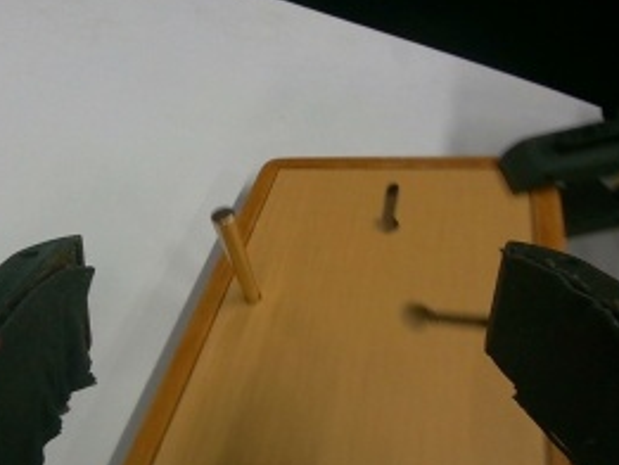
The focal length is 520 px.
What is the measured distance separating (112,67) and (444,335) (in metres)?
0.235

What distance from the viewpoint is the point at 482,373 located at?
179mm

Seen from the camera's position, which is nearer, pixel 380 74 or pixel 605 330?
pixel 605 330

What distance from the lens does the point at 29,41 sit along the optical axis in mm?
289

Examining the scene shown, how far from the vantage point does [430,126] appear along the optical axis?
33.7 cm

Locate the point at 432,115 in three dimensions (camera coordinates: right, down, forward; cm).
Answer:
(7.7, -7.5, 34.7)

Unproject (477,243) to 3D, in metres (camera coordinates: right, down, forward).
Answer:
(0.066, 0.004, 0.214)

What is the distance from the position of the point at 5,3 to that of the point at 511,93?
0.347 meters

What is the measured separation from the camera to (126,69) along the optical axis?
29.5 cm

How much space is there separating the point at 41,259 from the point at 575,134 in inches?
7.89

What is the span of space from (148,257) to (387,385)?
0.366 ft

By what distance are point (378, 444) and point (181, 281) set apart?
0.335 ft

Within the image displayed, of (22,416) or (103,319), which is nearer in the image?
(22,416)

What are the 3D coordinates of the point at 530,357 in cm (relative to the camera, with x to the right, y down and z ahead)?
(3.7, 2.1, 9.3)

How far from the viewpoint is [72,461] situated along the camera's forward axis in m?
0.157

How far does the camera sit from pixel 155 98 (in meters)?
0.286

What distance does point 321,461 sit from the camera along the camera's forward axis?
6.25 inches

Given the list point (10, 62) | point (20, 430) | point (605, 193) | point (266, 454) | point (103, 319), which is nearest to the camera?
point (20, 430)

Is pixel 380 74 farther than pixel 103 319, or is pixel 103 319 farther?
pixel 380 74

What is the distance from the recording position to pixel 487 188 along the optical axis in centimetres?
23.2

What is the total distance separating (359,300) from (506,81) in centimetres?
27.1

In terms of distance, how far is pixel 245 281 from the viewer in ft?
0.626

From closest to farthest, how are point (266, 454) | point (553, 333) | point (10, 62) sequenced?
point (553, 333)
point (266, 454)
point (10, 62)
